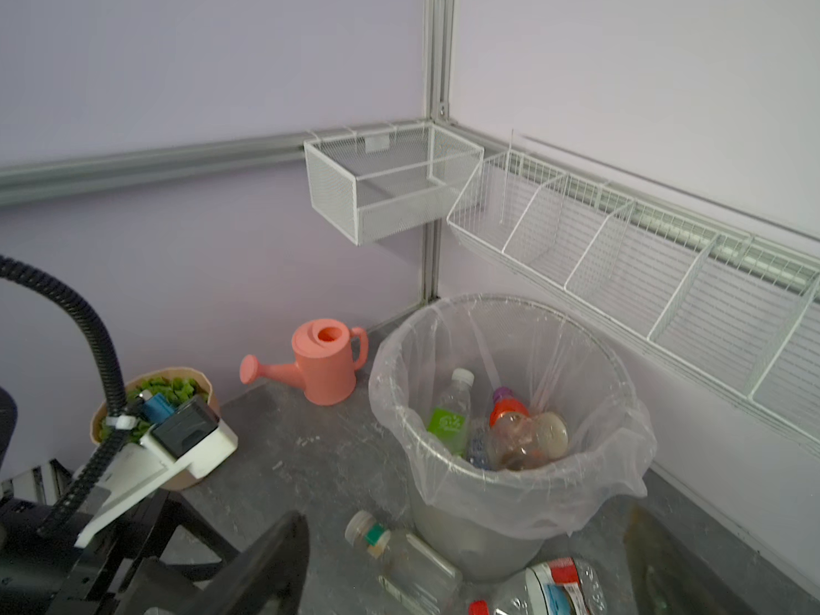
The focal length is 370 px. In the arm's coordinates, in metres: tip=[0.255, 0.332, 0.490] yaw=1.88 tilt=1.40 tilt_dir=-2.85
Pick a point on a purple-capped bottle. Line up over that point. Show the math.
Purple-capped bottle: pixel (503, 406)
Going straight down, the gripper lands: below the picture
Error right in the picture ≈ 0.086 m
Error up in the picture ≈ 0.303 m
Picture right, in the arm's axes = (cos(yaw), sin(yaw)) = (cos(1.88), sin(1.88)) = (-0.304, 0.953)
Picture up, in the arm's axes = (-sin(yaw), cos(yaw)) = (-0.953, -0.304)
Move = error right · picture right + error up · picture up = 0.086 · (-0.304, 0.953) + 0.303 · (-0.953, -0.304) = (-0.315, -0.010) m
Target = tip + move = (0.255, 0.332) + (-0.315, -0.010) = (-0.060, 0.322) m
Length of the move = √((-0.315)² + (-0.010)²) = 0.315 m
Lined up already (within 0.02 m)? 0.315 ≥ 0.02, so no
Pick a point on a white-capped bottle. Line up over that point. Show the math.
White-capped bottle: pixel (450, 408)
Going straight down, the gripper lands: below the picture
Error right in the picture ≈ 0.013 m
Error up in the picture ≈ 0.312 m
Picture right, in the arm's axes = (cos(yaw), sin(yaw)) = (cos(1.88), sin(1.88)) = (-0.304, 0.953)
Picture up, in the arm's axes = (-sin(yaw), cos(yaw)) = (-0.953, -0.304)
Move = error right · picture right + error up · picture up = 0.013 · (-0.304, 0.953) + 0.312 · (-0.953, -0.304) = (-0.301, -0.082) m
Target = tip + move = (0.255, 0.332) + (-0.301, -0.082) = (-0.046, 0.250) m
Length of the move = √((-0.301)² + (-0.082)²) = 0.312 m
Lined up already (within 0.02 m)? 0.312 ≥ 0.02, so no
